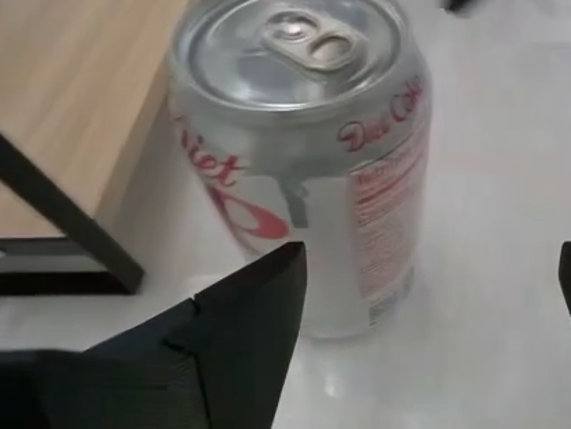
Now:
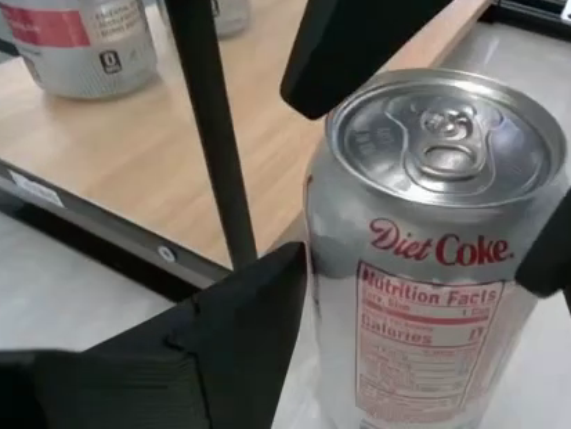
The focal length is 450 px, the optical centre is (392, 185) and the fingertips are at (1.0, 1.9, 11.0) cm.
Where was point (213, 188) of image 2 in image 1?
[5, 183]
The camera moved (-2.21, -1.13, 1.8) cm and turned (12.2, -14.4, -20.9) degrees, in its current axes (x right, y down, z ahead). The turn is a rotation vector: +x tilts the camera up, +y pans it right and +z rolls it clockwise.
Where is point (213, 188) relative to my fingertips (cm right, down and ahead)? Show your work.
Same point in image 1: (5, 183)
Lens distortion: too large to triangulate
Depth by eye ≈ 13.3 cm
Right of the camera = (x − centre x) × depth / focal length = (213 − 392) × 13.3 / 450 = -5.3 cm
Down from the camera = (y − centre y) × depth / focal length = (188 − 185) × 13.3 / 450 = 0.1 cm
Offset = (right, down, depth) − fingertips = (-5.3, 0.1, 13.3) − (1.0, 1.9, 11.0) = (-6.3, -1.8, 2.3) cm
Would the fingertips close on that exact spot? no
